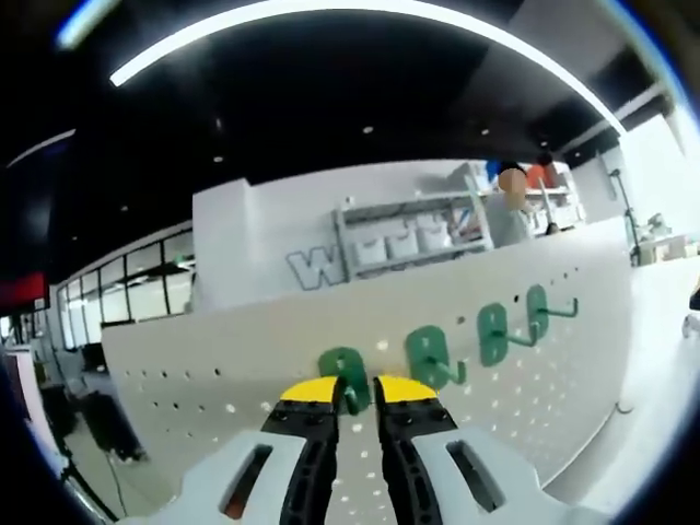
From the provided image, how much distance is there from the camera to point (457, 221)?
2.80 metres

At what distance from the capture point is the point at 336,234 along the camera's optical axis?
2.63 m

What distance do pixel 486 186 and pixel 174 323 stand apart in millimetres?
3057

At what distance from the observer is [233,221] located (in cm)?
228.7

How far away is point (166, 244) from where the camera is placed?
2766 mm

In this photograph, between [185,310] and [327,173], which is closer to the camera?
[185,310]

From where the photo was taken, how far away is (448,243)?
2237mm

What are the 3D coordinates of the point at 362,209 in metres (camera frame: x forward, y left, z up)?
(2.186, -0.085, 0.554)

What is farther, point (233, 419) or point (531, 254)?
point (531, 254)

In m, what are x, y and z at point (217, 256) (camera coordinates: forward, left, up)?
(2.212, 1.478, 0.117)

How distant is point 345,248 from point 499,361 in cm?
195.3

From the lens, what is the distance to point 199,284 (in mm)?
2079

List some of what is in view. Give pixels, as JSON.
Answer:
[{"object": "pegboard panel", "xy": [569, 328]}]

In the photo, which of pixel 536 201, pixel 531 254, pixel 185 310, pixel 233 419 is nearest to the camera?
pixel 233 419

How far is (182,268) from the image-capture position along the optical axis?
109.74 inches

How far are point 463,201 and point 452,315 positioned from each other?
2.87 m

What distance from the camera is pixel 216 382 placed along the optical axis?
0.376 feet

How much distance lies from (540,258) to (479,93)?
2746 millimetres
